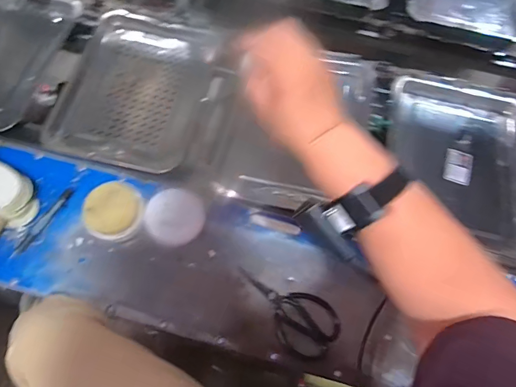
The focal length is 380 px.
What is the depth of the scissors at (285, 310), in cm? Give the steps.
Edges: (243, 270), (294, 357)
True size across the view ≈ 16.9 cm
Size in pixels = sqrt((294 - 243)^2 + (357 - 270)^2) = 101 px
Distance from the camera = focal length * true size / size in pixels = 380 * 16.9 / 101 = 63.6 cm
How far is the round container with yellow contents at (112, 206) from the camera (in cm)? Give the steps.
Edges: (81, 210), (143, 210)
True size across the view ≈ 10.8 cm
Size in pixels = 143 - 81 = 62 px
Distance from the camera = focal length * true size / size in pixels = 380 * 10.8 / 62 = 66.2 cm
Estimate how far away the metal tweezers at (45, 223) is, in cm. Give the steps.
Edges: (72, 188), (13, 253)
True size across the view ≈ 15.8 cm
Size in pixels = sqrt((72 - 13)^2 + (253 - 188)^2) = 88 px
Distance from the camera = focal length * true size / size in pixels = 380 * 15.8 / 88 = 68.2 cm
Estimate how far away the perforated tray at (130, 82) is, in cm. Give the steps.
Edges: (148, 16), (110, 165)
True size across the view ≈ 30.9 cm
Size in pixels = sqrt((148 - 110)^2 + (165 - 16)^2) = 154 px
Distance from the camera = focal length * true size / size in pixels = 380 * 30.9 / 154 = 76.2 cm
